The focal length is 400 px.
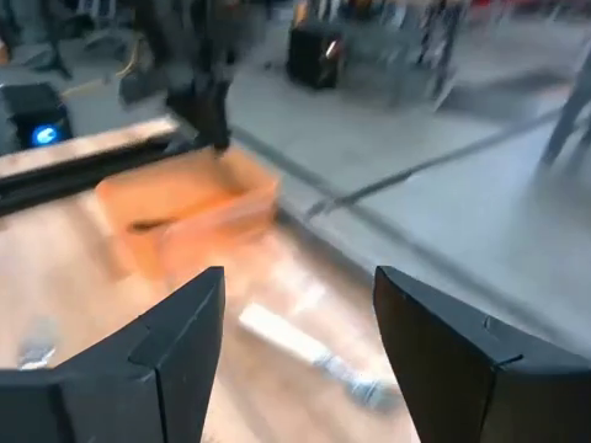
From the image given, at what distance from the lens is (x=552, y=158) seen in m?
2.59

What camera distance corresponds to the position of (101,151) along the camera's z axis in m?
0.61

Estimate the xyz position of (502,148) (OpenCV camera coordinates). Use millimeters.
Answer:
(1384, -492, 2759)

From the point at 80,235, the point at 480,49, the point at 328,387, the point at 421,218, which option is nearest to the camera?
the point at 328,387

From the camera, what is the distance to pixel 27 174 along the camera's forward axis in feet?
1.78

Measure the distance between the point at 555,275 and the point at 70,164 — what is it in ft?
6.18

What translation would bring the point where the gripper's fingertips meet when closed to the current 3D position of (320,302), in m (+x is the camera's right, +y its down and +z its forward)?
(0.021, 0.065, 0.303)

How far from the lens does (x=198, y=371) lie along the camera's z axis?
7.8 cm

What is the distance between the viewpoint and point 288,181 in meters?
2.26

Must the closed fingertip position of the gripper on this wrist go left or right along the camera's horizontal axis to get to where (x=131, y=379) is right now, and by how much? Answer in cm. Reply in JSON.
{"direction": "left", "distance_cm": 2.6}

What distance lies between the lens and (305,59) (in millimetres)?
3455

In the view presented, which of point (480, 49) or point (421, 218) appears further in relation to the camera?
point (480, 49)

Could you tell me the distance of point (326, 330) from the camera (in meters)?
0.38

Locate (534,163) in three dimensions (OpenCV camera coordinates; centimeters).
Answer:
(149.7, -36.8, 259.3)

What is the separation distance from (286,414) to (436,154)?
255.9cm

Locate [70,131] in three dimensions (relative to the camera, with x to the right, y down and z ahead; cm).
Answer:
(-104.1, -41.9, 178.1)

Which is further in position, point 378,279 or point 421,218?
point 421,218

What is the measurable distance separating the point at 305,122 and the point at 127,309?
2.74 metres

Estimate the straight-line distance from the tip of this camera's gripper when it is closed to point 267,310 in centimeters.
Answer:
30.0

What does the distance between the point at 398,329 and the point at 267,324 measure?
0.30 metres

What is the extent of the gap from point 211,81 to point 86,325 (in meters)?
0.26

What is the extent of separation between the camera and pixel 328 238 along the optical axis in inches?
18.88

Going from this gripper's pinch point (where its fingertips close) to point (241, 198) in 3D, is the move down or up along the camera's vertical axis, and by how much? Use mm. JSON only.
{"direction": "up", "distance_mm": 43}

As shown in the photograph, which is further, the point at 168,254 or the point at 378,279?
the point at 168,254

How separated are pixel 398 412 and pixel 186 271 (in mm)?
251

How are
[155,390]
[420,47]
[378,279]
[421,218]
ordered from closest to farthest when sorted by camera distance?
[155,390] < [378,279] < [421,218] < [420,47]

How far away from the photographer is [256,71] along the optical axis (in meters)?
4.00
